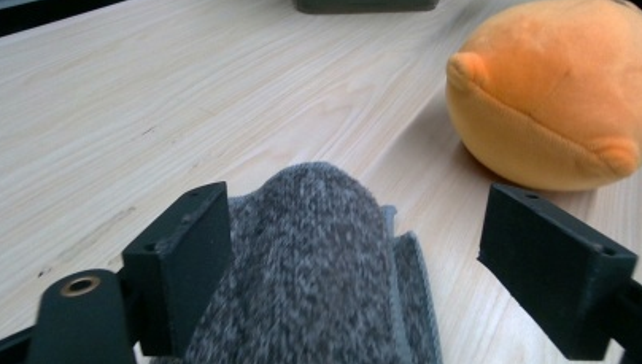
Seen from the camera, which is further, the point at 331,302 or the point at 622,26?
the point at 622,26

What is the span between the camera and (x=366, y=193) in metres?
0.181

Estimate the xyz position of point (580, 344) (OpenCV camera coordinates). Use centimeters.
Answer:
(5.2, 3.3, 6.8)

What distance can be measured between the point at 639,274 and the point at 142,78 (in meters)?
0.397

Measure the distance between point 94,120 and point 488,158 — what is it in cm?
29.4

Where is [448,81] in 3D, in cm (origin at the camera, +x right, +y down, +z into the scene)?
(7.7, -6.0, 20.5)

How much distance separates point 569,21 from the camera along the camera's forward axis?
182mm

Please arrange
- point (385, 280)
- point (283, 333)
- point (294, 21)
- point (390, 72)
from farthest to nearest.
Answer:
point (294, 21) → point (390, 72) → point (385, 280) → point (283, 333)

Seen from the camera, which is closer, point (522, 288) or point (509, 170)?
point (522, 288)

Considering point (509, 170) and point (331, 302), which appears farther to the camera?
point (509, 170)

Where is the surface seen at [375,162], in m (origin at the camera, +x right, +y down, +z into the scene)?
(0.040, -0.014, 0.248)

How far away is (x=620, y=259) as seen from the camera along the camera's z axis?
0.206 ft

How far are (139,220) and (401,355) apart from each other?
0.164 metres

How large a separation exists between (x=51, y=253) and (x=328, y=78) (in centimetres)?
24.9

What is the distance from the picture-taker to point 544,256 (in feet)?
0.248

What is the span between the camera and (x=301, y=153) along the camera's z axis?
25.3 centimetres

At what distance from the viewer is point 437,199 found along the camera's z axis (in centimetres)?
22.6

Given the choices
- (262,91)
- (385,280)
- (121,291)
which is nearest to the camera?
(121,291)

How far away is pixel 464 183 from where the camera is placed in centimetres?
23.6

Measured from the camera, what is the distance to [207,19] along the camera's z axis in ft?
1.367

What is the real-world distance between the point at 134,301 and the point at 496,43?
0.212 metres

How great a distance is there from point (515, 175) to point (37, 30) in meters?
0.497

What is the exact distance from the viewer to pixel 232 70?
0.334 meters
